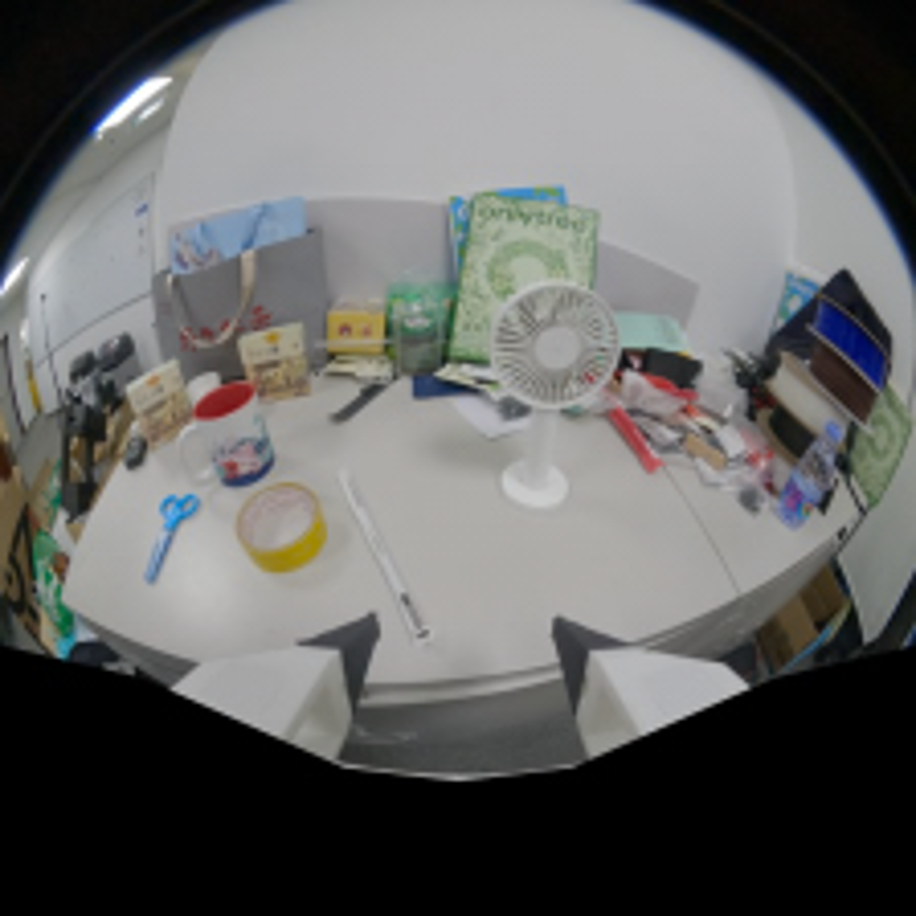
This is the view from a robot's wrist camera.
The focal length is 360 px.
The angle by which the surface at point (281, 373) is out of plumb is 3°.
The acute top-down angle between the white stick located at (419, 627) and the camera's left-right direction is 61°.
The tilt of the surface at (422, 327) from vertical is 9°.
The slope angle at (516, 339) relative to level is 89°.
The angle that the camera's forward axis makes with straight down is 51°.
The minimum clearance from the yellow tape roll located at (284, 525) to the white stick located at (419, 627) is 2.9 centimetres.
